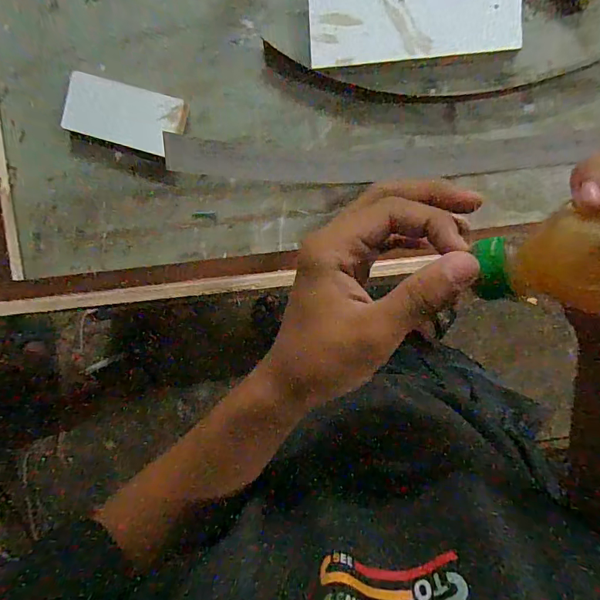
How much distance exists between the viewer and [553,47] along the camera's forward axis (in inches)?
18.28

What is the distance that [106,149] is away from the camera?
529mm

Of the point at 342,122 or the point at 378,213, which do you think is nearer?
the point at 378,213

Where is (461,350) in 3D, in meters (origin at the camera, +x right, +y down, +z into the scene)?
(0.096, 0.030, 0.249)

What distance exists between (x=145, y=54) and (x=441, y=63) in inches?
14.03

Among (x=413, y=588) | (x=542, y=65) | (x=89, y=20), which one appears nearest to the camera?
(x=413, y=588)

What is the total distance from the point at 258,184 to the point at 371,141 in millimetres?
143

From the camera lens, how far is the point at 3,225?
1.747ft

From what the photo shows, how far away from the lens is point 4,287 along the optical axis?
1.735ft

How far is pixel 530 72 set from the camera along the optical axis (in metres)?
0.465

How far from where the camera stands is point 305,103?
1.617 feet

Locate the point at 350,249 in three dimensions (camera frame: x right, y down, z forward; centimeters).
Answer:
(2.6, -2.6, 21.4)

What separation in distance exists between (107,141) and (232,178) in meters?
0.165

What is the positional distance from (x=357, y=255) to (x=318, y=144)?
1.054 feet

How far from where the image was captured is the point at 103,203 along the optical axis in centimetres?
54.6

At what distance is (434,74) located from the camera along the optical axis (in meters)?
0.473

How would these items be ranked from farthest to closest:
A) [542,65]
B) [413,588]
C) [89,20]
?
[89,20]
[542,65]
[413,588]

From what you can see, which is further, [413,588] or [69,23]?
[69,23]

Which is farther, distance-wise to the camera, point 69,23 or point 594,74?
point 69,23

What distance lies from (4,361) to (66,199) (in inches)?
9.95

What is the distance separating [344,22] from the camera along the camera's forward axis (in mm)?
478

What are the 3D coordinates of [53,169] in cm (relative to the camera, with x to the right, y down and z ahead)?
(-32.0, -16.9, 54.0)

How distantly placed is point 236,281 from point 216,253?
0.234 feet
